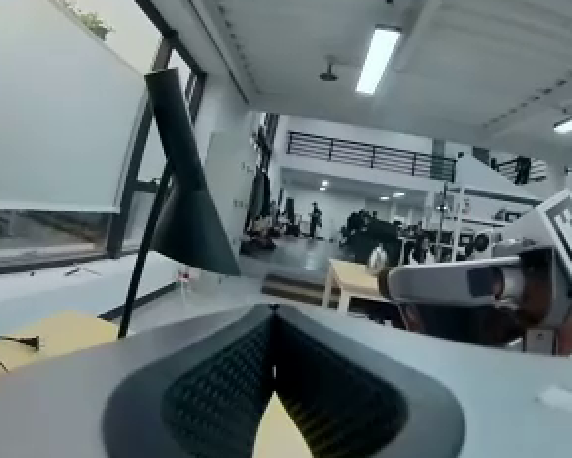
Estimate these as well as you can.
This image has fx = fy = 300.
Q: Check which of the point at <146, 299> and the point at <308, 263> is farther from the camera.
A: point at <308, 263>
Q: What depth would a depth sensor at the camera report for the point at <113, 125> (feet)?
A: 6.7
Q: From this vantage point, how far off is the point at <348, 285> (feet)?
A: 5.9
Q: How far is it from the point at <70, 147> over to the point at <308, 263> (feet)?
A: 12.3
